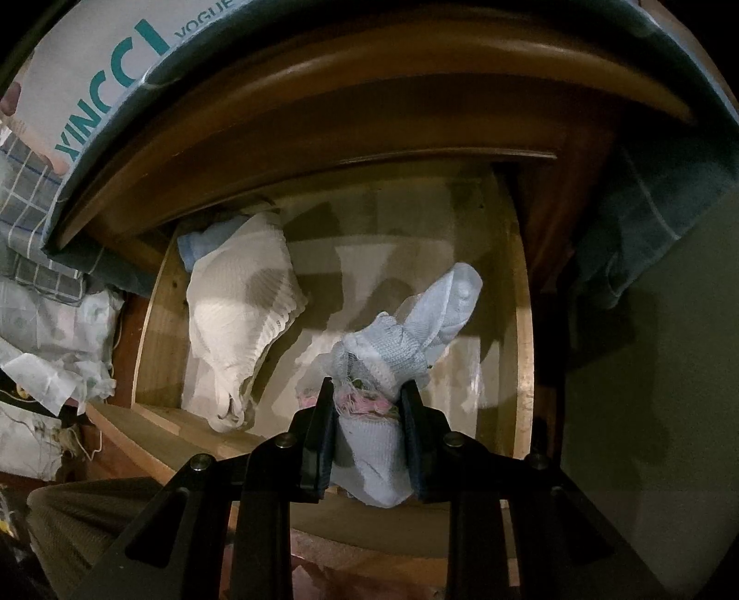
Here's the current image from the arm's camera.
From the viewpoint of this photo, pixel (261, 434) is 23.5 centimeters away.
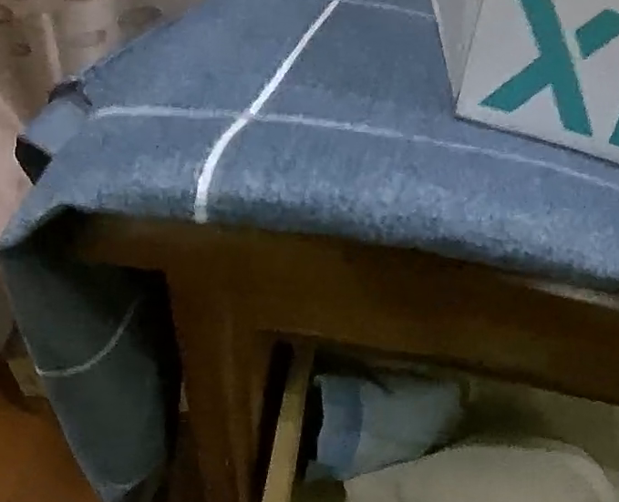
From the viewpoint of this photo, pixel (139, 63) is 15.1 centimeters away.
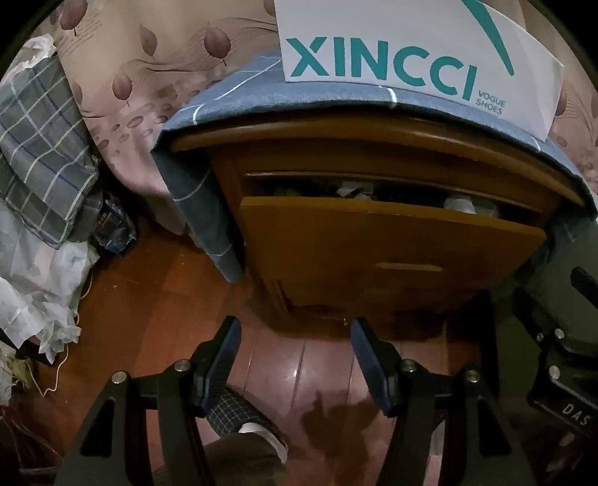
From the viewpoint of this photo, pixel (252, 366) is 48.1 centimeters away.
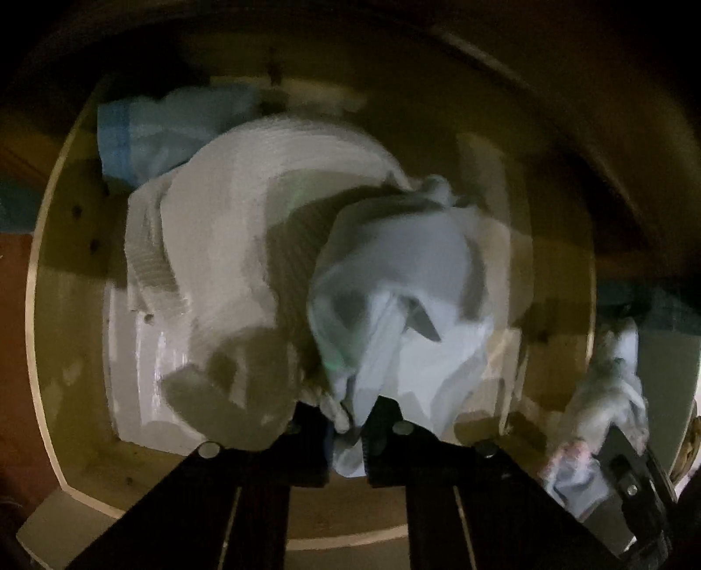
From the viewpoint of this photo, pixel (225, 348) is 10.1 centimeters away.
